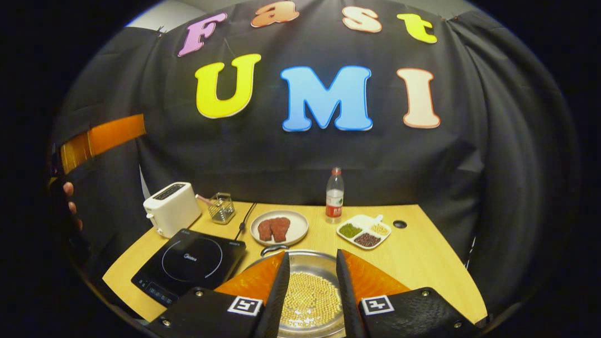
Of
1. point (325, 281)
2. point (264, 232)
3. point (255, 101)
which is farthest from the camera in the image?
point (255, 101)

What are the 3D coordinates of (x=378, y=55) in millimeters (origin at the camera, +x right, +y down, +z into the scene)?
(302, -528, 530)

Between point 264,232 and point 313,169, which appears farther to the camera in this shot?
point 313,169

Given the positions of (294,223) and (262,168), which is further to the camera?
(262,168)

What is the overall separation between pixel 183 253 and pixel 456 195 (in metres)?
1.03

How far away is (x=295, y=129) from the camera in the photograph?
0.67m

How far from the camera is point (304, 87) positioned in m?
0.61

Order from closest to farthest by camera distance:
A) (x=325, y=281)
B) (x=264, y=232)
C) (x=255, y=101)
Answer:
(x=325, y=281) < (x=264, y=232) < (x=255, y=101)

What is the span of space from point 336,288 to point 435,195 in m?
0.61

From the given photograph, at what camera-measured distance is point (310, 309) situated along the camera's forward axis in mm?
278

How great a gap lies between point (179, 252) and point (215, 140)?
0.52 m

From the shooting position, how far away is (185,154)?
70.8 centimetres

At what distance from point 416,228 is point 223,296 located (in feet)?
2.17

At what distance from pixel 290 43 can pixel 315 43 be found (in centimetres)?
10.2

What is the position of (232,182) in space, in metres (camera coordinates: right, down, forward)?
(-0.308, 0.068, 0.766)

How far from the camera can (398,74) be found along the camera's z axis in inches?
21.05

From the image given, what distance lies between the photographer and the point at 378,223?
566 mm

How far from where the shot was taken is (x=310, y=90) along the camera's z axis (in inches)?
24.15

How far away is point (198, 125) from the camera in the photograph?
0.67m

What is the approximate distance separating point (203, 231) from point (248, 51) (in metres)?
0.83

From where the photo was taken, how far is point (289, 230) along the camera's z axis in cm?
59.0

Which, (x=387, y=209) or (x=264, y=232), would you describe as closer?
(x=264, y=232)

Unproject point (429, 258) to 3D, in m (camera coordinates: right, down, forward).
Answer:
(0.373, 0.294, 0.356)
